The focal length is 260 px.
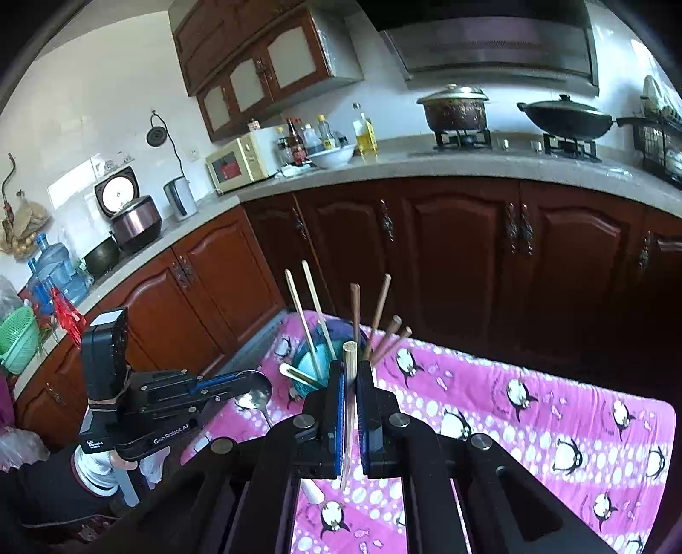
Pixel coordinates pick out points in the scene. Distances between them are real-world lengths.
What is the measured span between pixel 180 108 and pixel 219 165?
1.883 feet

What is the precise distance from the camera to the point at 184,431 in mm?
155

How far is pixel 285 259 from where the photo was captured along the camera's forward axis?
4.167 ft

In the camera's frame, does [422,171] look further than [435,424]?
Yes

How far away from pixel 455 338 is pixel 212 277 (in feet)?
3.644

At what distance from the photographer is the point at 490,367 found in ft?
1.136

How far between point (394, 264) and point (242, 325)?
873 millimetres

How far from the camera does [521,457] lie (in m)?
0.259

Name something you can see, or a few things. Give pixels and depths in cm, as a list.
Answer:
- metal spoon [254, 394]: 23.6 cm

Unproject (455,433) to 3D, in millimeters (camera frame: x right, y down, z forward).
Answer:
(165, 193, 329)

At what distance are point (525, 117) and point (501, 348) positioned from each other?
968 mm

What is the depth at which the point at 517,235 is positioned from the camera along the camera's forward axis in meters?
0.591

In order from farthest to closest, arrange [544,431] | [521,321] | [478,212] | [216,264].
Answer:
[216,264] > [521,321] > [478,212] > [544,431]

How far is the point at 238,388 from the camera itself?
22.4cm

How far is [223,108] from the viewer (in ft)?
3.791

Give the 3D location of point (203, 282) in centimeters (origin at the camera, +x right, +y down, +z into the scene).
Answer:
(-65.5, -9.7, 110.8)

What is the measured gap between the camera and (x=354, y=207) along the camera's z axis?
33.73 inches

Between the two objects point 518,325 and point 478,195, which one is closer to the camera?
point 478,195
